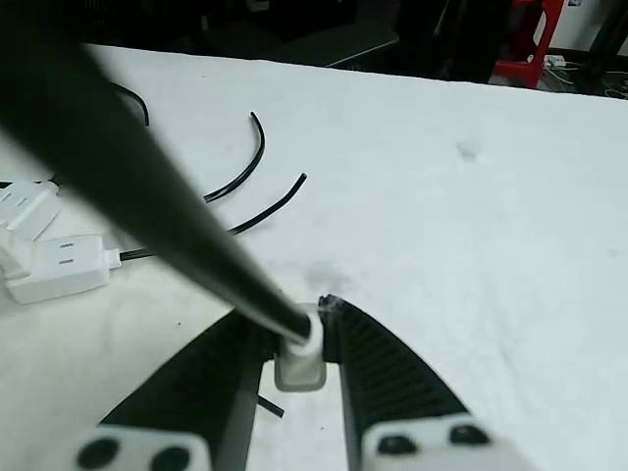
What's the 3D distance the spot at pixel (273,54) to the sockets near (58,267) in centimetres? 42.2
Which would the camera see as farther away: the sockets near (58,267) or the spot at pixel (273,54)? spot at pixel (273,54)
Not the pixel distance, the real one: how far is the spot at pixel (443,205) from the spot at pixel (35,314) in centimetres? 26.3
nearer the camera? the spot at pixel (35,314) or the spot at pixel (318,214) spot at pixel (35,314)
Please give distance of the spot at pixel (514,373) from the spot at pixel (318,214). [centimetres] 15.3
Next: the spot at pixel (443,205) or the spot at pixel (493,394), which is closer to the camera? spot at pixel (493,394)
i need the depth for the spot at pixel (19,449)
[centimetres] 19.6
